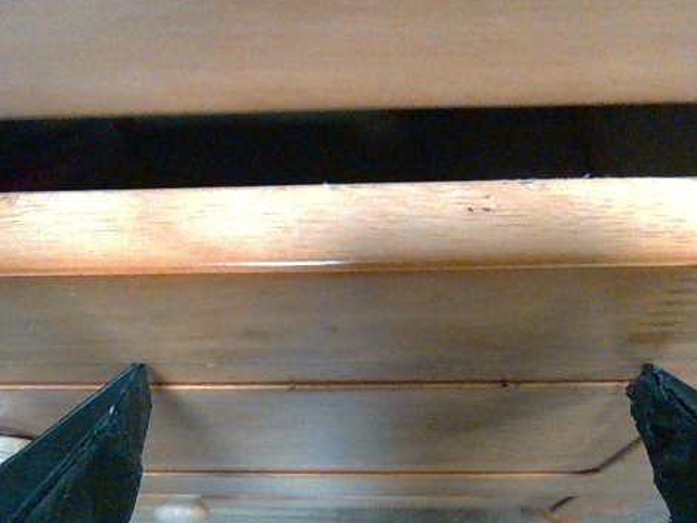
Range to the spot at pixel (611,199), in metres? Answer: ~0.073 metres.
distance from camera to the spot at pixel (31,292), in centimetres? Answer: ~7.7 centimetres.
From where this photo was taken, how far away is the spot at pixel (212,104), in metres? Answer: ~0.081 metres.
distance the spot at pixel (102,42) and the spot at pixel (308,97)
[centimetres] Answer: ~2.7 centimetres.
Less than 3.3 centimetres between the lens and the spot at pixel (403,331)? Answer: No.
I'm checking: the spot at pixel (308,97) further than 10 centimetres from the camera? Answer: No.
